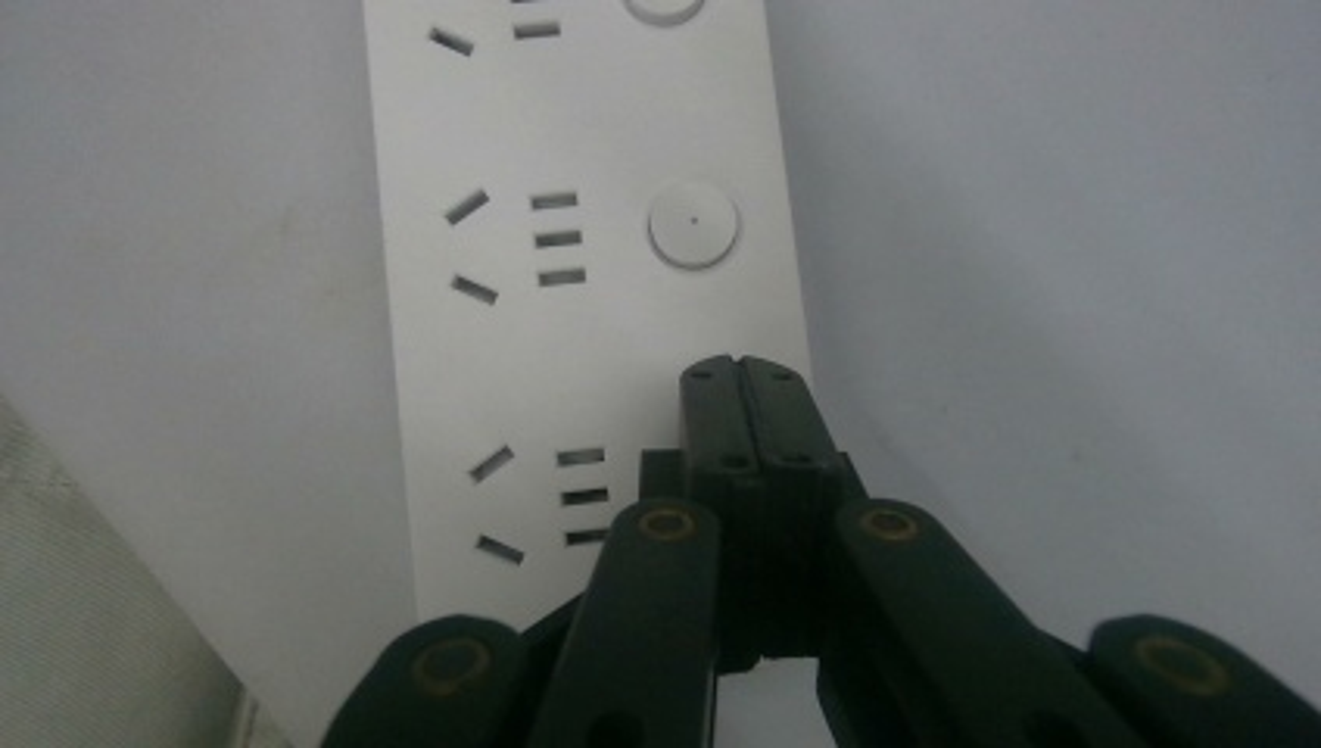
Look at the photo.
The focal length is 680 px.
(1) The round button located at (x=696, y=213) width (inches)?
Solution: About 0.5 in, judging by the image.
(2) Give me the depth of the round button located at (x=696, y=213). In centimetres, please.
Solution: Depth: 10.8 cm.
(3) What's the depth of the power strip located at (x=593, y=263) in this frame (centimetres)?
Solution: 10.9 cm from the camera.
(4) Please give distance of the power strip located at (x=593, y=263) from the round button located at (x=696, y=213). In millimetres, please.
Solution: It comes to 18 mm.
